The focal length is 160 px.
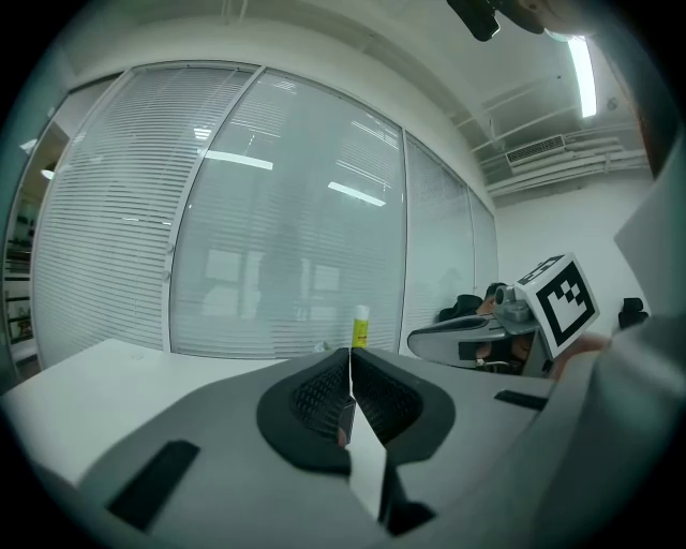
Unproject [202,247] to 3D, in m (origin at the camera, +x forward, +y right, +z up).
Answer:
(0.461, -0.507, 0.090)

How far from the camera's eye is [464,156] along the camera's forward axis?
163.1 centimetres

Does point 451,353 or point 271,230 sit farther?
point 271,230

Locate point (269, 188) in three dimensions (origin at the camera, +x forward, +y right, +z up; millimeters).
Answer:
(577, -305, 342)

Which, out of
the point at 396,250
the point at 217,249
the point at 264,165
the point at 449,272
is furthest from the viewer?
the point at 449,272

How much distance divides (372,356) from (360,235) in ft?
2.363

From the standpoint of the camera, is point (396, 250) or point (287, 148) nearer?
point (287, 148)

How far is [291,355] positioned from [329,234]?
537mm

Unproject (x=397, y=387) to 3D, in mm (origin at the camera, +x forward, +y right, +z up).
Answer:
(64, 24, -54)

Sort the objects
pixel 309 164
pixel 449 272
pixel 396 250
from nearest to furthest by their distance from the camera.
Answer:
pixel 309 164 → pixel 396 250 → pixel 449 272

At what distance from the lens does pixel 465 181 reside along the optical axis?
1501 mm

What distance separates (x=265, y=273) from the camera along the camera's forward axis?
1.871 feet

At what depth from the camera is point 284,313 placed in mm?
598

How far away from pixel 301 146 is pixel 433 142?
144.3 cm

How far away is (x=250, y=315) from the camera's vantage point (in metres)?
0.538

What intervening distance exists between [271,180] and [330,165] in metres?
0.300

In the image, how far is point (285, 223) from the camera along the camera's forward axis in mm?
608

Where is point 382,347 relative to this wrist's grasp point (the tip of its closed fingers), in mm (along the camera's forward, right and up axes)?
(700, 191, -351)

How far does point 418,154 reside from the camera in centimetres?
108.0

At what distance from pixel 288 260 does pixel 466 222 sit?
1716mm

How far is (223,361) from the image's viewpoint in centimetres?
44.4

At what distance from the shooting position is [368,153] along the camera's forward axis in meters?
0.820

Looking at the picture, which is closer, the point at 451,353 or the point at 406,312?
the point at 451,353

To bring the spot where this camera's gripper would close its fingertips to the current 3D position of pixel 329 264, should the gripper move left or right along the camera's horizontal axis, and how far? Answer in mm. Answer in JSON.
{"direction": "left", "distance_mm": 74}

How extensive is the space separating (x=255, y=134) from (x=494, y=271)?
2.876 meters

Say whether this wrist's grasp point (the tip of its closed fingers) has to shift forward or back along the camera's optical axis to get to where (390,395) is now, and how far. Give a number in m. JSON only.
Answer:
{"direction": "back", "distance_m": 0.043}

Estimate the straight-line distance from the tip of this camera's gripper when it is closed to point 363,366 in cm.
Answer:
2.2
